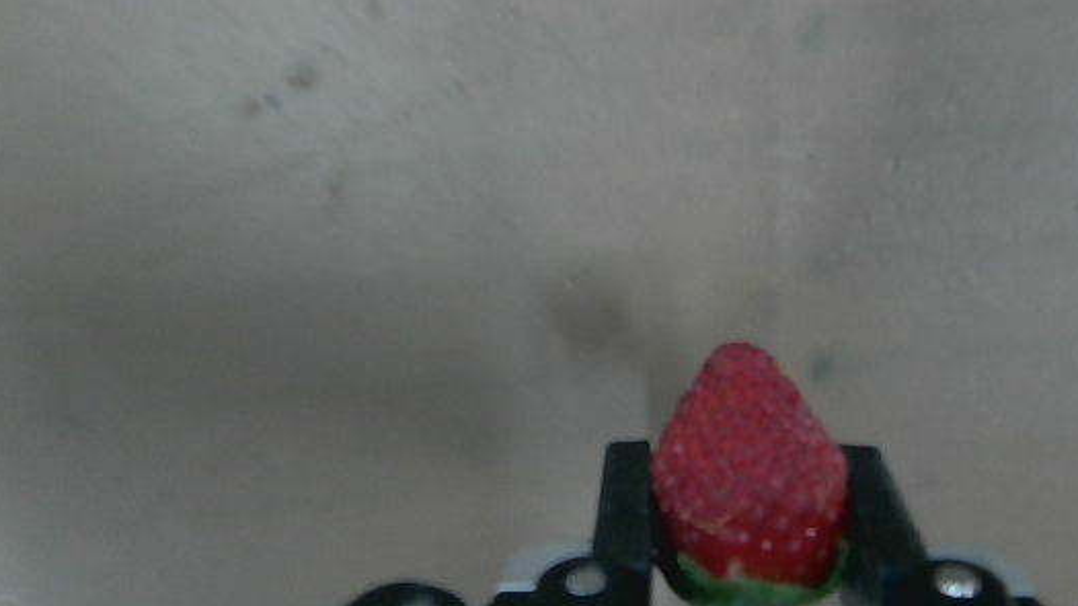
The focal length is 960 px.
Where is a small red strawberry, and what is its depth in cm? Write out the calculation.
Position in the image: (752, 467)
Opposite edges: (651, 480), (849, 480)
Size in the image = 849 - 651 = 198 px
Real size ≈ 2.8 cm
Distance = focal length * real size / size in the image = 960 * 2.8 / 198 = 13.6 cm
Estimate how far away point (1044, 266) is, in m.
0.170
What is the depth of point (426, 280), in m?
0.159
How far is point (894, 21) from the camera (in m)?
0.156
